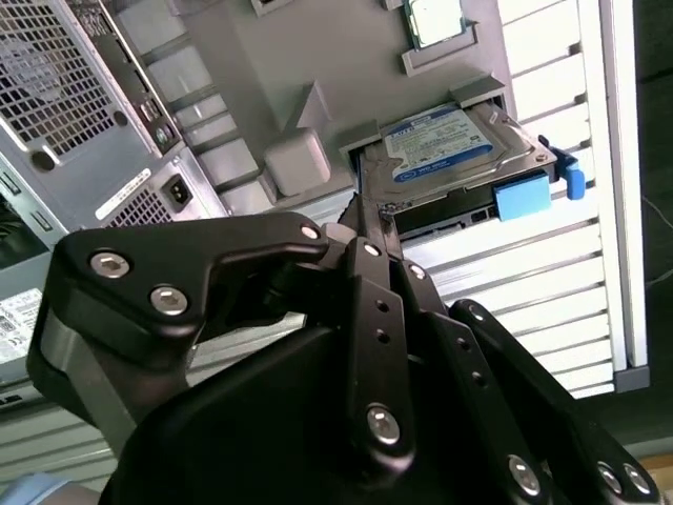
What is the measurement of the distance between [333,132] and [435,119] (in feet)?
0.283

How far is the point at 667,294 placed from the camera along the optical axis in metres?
1.392

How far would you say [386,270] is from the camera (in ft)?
0.388

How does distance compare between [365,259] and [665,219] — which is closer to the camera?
[365,259]

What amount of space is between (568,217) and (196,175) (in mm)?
345

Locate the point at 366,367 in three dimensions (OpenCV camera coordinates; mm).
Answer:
(6, 21, 74)

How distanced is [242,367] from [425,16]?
0.293 meters

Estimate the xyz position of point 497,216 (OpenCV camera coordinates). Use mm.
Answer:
(85, -18, 217)

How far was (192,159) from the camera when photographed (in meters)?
0.361

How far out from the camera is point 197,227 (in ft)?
0.310

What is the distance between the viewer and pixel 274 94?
333 mm

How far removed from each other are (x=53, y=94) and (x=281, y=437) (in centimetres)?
25.1

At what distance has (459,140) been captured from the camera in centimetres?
25.9

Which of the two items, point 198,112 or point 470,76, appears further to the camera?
point 198,112

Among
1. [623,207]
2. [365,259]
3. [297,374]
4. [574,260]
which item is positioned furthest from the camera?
[574,260]

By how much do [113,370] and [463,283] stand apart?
15.86 inches

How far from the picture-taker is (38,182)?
0.664 feet

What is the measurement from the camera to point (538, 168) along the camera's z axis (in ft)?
0.668

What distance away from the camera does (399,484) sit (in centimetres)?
6.4

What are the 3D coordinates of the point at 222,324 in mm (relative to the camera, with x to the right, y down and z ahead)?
(-27, 18, 99)

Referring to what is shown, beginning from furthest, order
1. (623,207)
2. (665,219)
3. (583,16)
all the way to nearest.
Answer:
(665,219) → (623,207) → (583,16)

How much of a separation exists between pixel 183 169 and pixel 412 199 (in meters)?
0.226

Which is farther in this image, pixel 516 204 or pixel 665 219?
pixel 665 219
